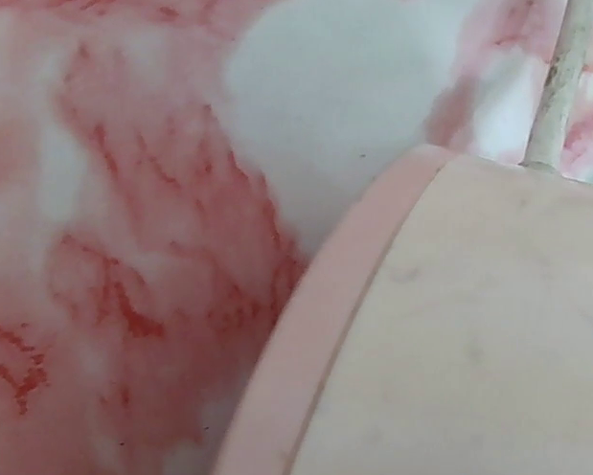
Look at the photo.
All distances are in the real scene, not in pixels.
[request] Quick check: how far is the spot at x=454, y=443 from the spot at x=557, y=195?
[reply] 34mm
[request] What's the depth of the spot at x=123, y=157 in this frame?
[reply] 71mm
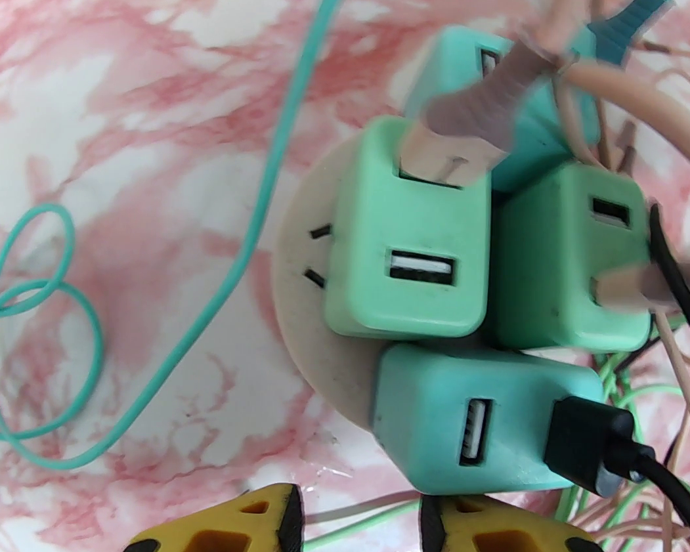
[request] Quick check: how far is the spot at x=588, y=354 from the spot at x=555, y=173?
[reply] 102mm
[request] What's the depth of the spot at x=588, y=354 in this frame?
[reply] 155mm
